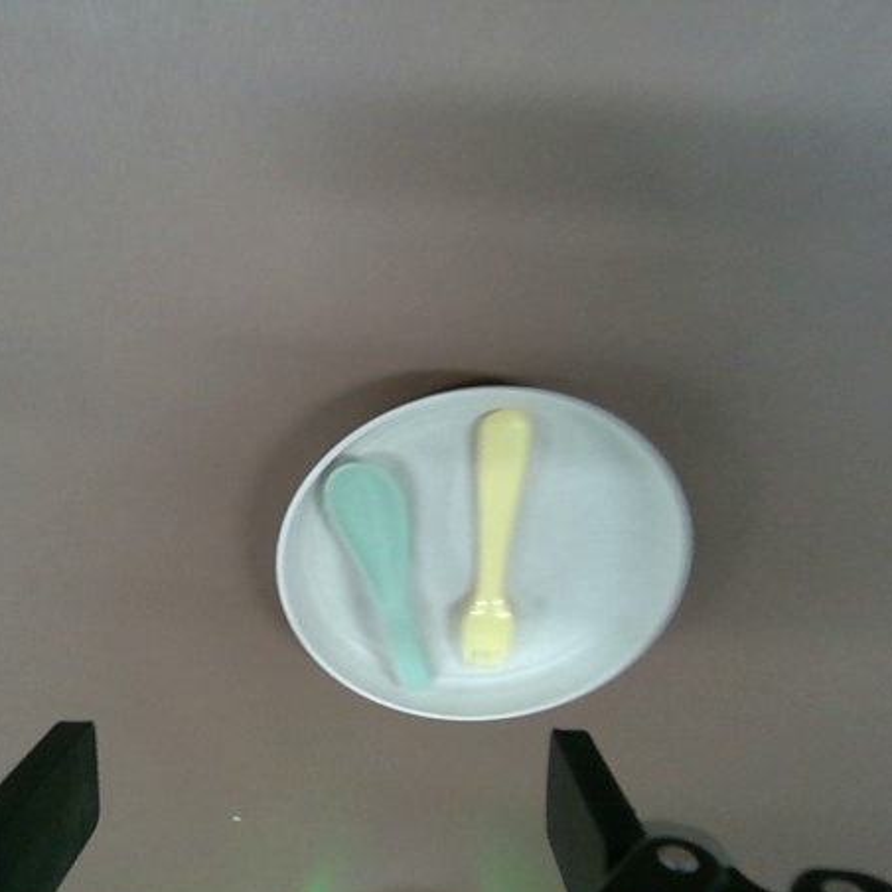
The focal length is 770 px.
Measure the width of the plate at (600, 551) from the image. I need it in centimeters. around 20.4 centimeters
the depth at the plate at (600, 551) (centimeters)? around 39.5 centimeters
